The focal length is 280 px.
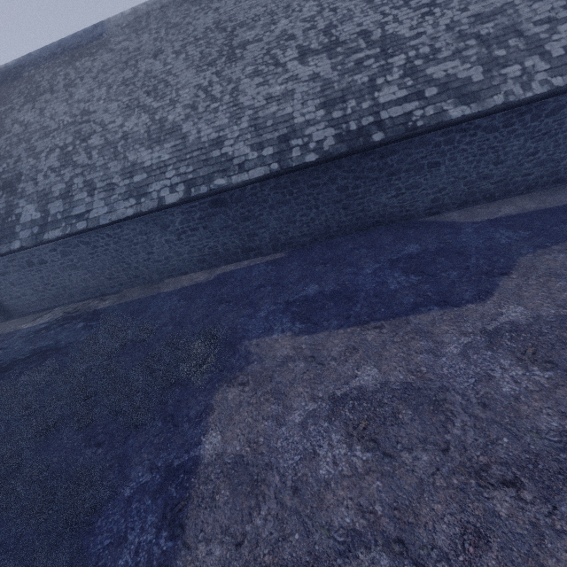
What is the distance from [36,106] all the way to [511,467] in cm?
1856

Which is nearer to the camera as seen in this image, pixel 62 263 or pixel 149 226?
pixel 149 226

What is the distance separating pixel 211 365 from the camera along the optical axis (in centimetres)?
684

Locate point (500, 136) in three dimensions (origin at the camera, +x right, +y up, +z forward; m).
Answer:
(6.38, 4.30, 8.31)

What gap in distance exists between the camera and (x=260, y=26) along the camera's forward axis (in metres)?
10.2

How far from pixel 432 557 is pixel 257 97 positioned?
1169 centimetres

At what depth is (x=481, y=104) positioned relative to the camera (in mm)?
7844

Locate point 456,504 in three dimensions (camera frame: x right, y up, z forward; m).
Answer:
(2.31, -2.94, 3.78)

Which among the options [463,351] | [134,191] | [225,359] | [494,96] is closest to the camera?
[463,351]

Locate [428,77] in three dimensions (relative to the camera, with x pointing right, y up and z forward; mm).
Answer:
(4259, 6057, 8336)

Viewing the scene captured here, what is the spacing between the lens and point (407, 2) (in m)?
9.06

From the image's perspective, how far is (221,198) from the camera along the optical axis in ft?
31.6

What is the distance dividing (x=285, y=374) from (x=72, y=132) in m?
12.6

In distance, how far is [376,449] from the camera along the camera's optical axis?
4.56 meters

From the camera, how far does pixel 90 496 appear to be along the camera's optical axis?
5094 mm

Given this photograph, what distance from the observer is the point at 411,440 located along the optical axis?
4.52 metres

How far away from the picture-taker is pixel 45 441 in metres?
6.62

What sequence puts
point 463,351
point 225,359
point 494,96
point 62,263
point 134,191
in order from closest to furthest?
1. point 463,351
2. point 225,359
3. point 494,96
4. point 134,191
5. point 62,263

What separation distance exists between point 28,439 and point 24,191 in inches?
382

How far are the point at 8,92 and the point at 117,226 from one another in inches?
354

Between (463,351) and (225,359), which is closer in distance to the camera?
(463,351)

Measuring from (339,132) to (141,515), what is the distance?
10.2 meters

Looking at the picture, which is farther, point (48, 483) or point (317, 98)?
point (317, 98)
